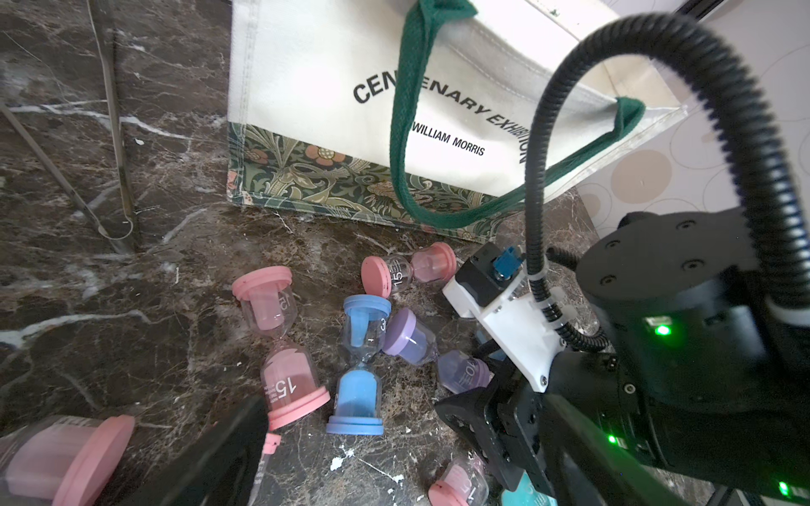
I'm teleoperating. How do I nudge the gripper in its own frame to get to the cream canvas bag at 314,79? Left by 5.6 centimeters, up by 9.8 centimeters, forward by 14.8 centimeters
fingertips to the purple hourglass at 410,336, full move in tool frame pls Right by 0.8 centimeters, down by 9.1 centimeters, forward by 13.3 centimeters
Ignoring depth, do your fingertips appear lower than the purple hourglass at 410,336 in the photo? Yes
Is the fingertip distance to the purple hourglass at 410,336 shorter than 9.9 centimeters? No
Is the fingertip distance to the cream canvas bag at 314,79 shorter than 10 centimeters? No
